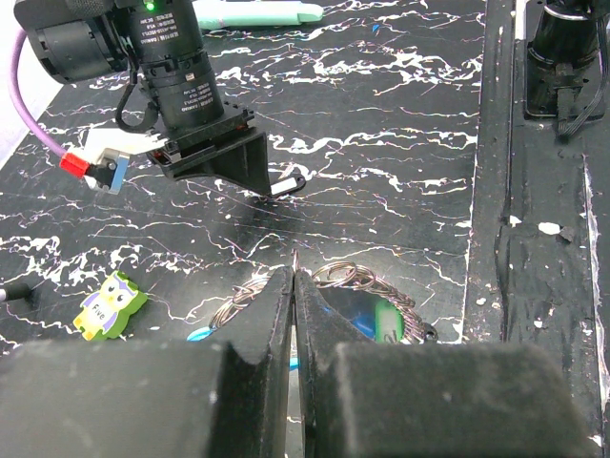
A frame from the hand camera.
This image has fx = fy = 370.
[request] How far is pixel <452, 46> from me, looking through this camera, in centimeters?
[reply] 47.5 centimeters
[request] How much distance separates the camera from pixel <345, 217>, in centimeters?
[reply] 39.3 centimeters
[request] I want to know how far pixel <386, 258> is from the camera. (in centimeters)
[reply] 35.9 centimeters
